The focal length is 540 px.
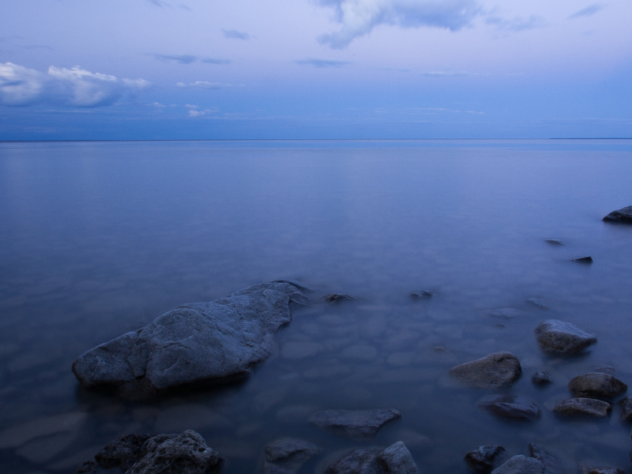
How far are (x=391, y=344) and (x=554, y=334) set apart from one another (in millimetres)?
1494

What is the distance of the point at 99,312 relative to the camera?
6.06 m

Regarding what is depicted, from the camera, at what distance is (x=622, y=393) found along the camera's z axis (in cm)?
390

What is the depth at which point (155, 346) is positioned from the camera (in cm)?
439

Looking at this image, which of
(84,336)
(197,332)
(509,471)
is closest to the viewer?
(509,471)

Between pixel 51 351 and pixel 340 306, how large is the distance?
9.46 feet

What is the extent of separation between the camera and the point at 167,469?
3.19m

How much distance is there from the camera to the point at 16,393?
14.2 ft

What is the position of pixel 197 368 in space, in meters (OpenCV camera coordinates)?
(-0.91, 1.03, 4.28)

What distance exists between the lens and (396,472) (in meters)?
3.05

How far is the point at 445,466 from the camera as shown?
3251 millimetres

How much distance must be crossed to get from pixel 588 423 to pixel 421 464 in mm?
1252

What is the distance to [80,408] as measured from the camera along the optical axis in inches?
161

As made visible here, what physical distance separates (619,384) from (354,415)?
2056 mm

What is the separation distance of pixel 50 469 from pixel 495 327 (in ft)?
13.0

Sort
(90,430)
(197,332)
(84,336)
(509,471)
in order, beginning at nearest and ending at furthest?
(509,471) → (90,430) → (197,332) → (84,336)

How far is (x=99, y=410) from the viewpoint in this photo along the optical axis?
4.04 m

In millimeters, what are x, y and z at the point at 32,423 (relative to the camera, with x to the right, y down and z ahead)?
(-1963, 1301, 3914)

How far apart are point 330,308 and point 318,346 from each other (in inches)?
41.3

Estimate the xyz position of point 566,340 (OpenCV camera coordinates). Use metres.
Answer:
(2.27, 0.93, 4.67)

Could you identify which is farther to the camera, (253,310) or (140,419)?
(253,310)

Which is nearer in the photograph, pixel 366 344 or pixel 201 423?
pixel 201 423

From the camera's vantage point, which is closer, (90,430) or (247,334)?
(90,430)
